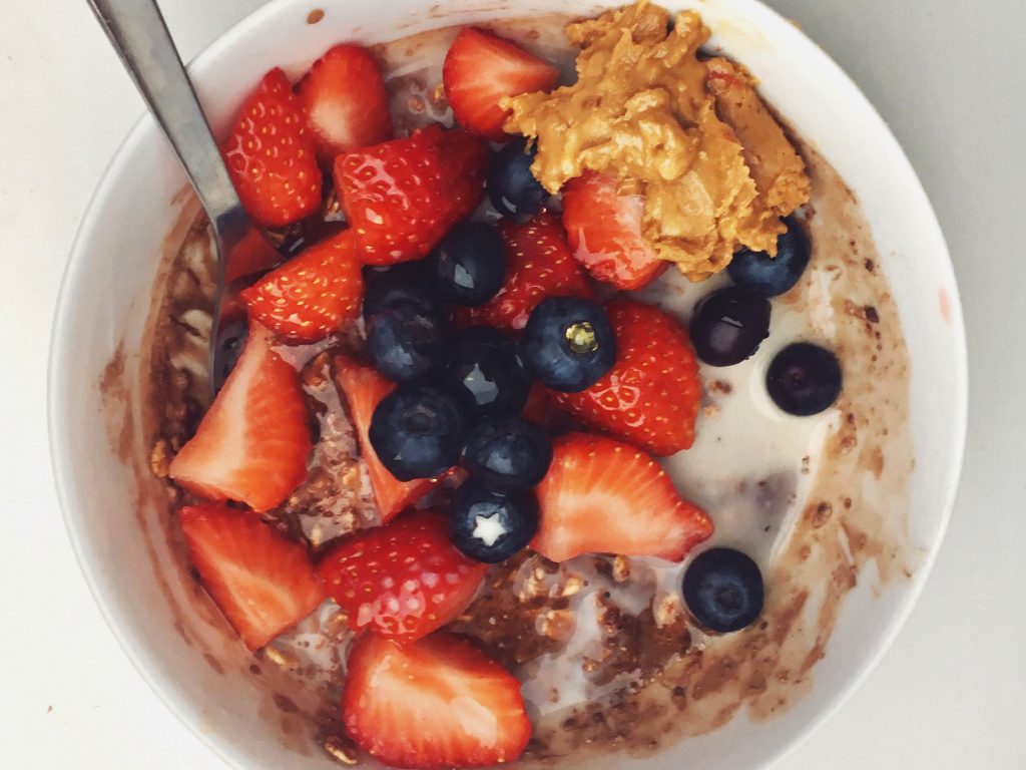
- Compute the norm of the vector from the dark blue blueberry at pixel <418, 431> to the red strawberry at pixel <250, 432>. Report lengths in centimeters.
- 3.1 cm.
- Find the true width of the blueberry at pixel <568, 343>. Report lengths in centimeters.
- 1.6 cm.
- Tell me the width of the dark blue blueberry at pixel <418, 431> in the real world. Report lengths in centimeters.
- 1.6 cm.
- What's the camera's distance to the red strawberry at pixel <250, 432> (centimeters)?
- 23.8 cm.
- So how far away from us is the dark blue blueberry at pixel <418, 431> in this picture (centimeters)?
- 22.6 cm.
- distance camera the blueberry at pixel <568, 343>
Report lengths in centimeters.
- 22.5 cm.
